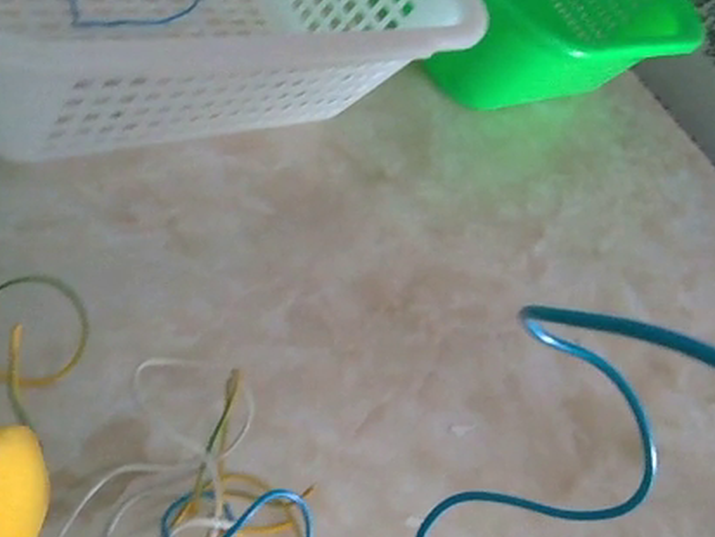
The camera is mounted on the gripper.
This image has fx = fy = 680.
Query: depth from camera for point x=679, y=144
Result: 61.0 cm
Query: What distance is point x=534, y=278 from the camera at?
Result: 41.8 cm
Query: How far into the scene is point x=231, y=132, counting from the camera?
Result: 35.1 cm
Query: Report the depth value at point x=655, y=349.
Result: 43.6 cm
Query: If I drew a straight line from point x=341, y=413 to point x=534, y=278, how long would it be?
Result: 16.9 cm
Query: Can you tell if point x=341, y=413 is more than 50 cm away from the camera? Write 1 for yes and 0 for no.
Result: 0
